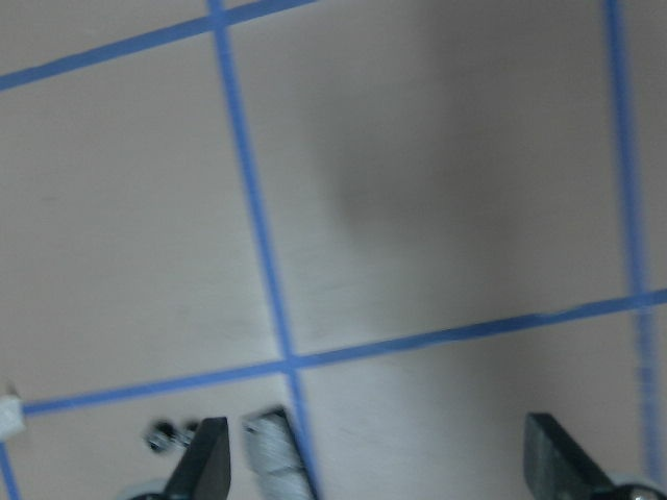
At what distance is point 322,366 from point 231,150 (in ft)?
0.587

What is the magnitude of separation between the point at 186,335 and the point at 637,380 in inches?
13.71

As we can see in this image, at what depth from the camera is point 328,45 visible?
1.113 ft

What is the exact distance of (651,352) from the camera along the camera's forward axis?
0.358 m

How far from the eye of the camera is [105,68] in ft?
1.148

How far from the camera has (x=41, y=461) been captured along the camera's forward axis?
40.7cm

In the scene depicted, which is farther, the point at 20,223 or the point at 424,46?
the point at 20,223

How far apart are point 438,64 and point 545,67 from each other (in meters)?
0.074

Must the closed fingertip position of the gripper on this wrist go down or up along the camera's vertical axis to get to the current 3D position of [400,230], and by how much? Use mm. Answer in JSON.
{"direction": "up", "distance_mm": 72}

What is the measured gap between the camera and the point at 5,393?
398mm

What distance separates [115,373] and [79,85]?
22.5cm

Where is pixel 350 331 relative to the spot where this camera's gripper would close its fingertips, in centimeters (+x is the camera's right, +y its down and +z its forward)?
(-0.2, 0.5, 21.2)

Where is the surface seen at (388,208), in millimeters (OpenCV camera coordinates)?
(37, -30, 357)

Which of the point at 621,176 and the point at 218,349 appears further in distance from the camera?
the point at 218,349

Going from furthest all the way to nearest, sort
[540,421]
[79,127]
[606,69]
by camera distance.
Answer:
[79,127] > [606,69] > [540,421]

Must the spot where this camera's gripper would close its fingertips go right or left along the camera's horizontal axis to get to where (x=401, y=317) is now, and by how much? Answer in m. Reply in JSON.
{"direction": "right", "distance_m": 0.037}

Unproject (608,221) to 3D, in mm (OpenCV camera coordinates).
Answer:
(194, -20, 346)

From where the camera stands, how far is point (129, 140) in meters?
0.362

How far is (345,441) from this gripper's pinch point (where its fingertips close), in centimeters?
24.7

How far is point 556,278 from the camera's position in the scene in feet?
1.164

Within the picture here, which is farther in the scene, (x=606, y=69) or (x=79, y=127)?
(x=79, y=127)

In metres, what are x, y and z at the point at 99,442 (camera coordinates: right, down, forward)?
(-0.200, 0.162, 0.402)

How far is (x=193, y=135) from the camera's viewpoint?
0.358 metres

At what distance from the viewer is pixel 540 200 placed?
34.8 cm

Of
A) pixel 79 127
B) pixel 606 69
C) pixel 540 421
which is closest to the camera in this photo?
pixel 540 421

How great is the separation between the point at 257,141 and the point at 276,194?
1.62 inches

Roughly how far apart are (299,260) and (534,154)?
0.614 feet
